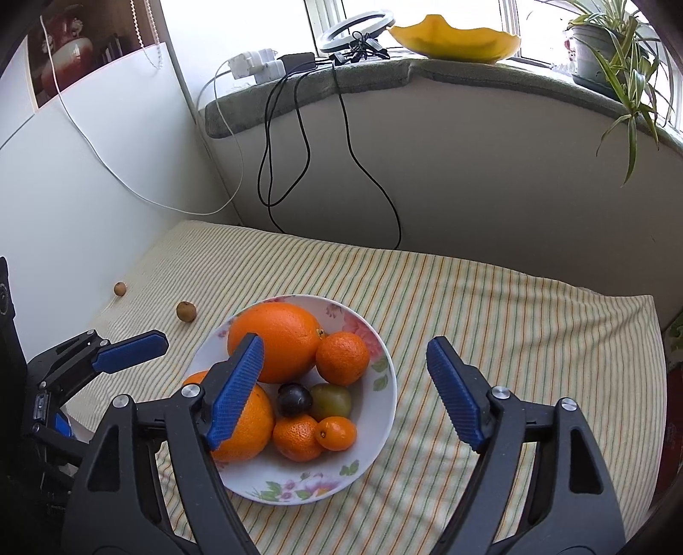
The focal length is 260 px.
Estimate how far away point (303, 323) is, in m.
0.18
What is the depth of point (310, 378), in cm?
20.0
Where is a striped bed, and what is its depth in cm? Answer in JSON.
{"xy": [491, 308], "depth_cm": 22.0}
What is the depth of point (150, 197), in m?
0.41
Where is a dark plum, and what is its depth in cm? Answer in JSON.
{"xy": [294, 399], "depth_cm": 15.8}
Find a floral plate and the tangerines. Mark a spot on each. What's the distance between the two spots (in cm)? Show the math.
Floral plate: at (376, 431), depth ≈ 14.9 cm
Tangerines: at (341, 358), depth ≈ 16.8 cm
Offset in the image plane ≈ 5.3 cm
Depth offset = 16.8 - 14.9 = 1.9 cm
Distance = √(offset in the image plane² + depth offset²) = √(5.3² + 1.9²) = 5.6 cm
